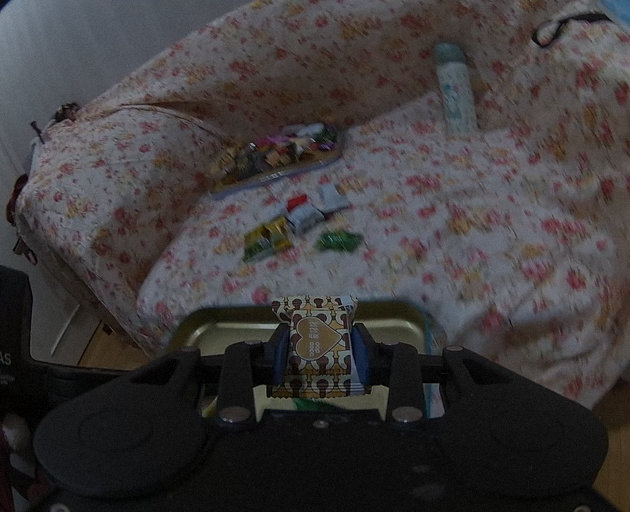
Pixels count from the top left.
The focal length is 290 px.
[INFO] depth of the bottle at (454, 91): 446 mm
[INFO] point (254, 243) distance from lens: 411 mm
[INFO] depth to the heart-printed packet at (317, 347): 129 mm
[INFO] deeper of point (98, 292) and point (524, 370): Point (98, 292)
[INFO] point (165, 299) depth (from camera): 422 mm
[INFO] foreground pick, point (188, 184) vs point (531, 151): Point (531, 151)
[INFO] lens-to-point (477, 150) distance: 432 mm
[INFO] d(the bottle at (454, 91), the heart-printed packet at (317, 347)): 535 mm
